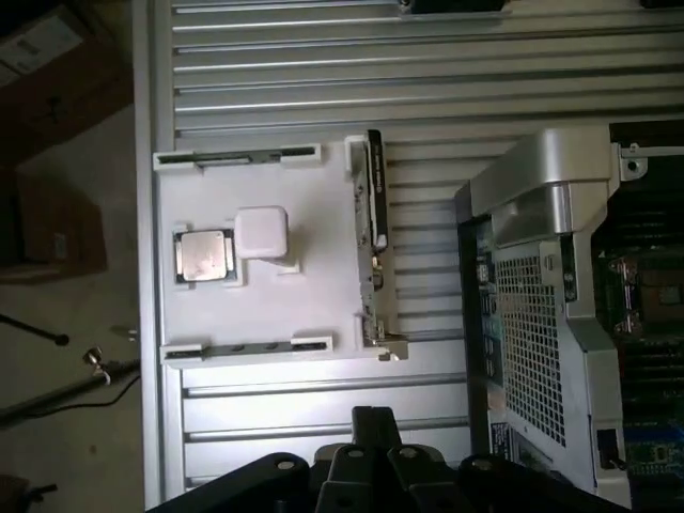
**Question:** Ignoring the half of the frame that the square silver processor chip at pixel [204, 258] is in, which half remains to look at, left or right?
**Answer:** right

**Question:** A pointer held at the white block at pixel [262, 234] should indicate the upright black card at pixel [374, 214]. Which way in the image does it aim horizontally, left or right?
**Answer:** right

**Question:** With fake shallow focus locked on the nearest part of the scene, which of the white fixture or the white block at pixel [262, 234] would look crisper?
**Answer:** the white block

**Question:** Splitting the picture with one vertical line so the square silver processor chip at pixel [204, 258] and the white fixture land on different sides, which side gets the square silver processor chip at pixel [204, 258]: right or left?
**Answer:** left

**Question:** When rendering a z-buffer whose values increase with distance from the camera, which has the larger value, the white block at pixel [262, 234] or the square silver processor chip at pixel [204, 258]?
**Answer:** the square silver processor chip

